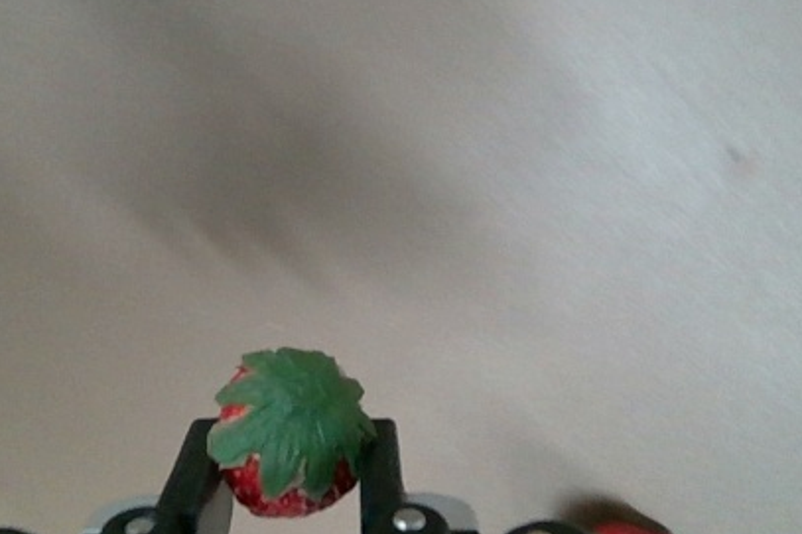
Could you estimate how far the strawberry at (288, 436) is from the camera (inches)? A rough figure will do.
~5 inches.
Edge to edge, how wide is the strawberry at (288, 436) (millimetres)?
~31 millimetres.
